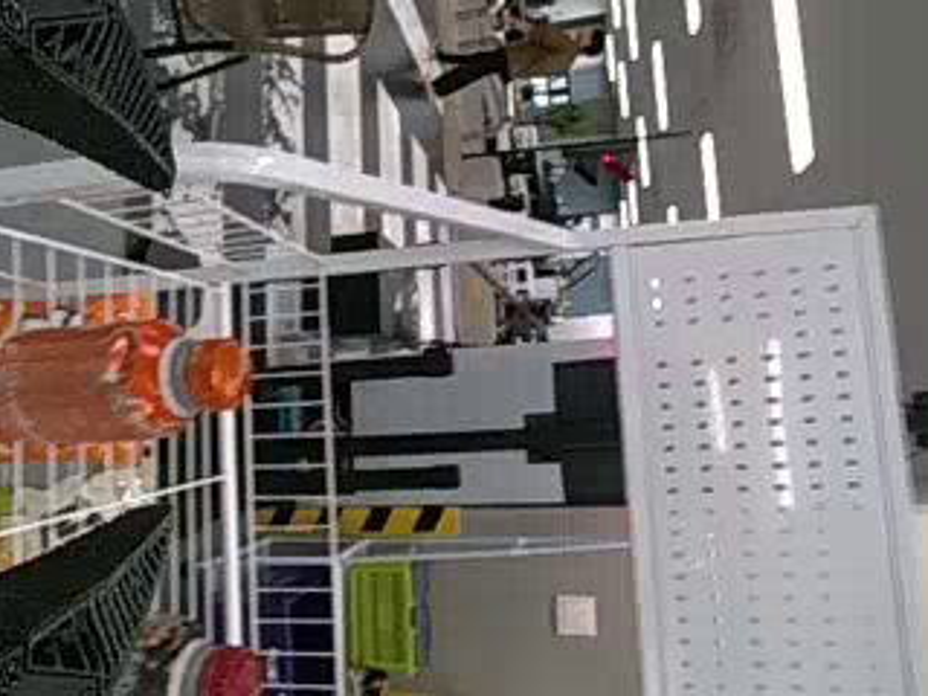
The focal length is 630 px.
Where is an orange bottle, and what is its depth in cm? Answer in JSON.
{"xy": [108, 384], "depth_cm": 31.2}
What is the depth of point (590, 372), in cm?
145.3
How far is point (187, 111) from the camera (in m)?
2.116
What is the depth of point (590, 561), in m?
2.014
